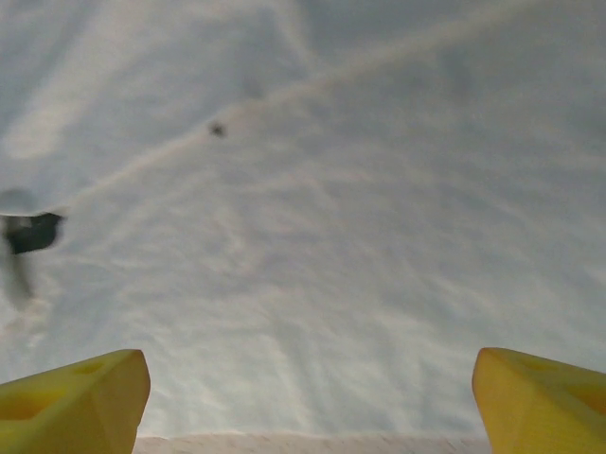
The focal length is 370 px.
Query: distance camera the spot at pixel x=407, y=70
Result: 170 millimetres
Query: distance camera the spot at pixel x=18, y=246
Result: 293 millimetres
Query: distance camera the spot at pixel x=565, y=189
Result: 154 millimetres
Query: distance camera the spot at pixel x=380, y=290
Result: 190 millimetres
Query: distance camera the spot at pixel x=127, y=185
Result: 243 millimetres
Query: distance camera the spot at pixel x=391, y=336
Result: 191 millimetres
